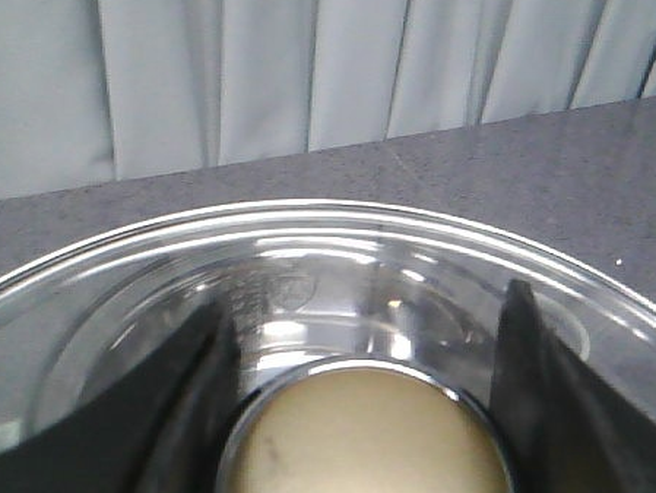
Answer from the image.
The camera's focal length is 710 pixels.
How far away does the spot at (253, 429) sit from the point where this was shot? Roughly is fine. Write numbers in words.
ten centimetres
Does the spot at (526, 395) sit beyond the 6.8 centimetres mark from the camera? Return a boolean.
true
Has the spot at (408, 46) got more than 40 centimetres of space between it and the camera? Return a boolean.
true
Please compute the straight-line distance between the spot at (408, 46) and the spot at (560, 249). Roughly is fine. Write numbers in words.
twenty-six centimetres
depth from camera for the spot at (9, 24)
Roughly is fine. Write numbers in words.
fifty-six centimetres
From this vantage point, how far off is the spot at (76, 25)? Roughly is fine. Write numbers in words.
fifty-eight centimetres
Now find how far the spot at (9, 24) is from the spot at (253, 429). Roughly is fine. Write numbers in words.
fifty-five centimetres
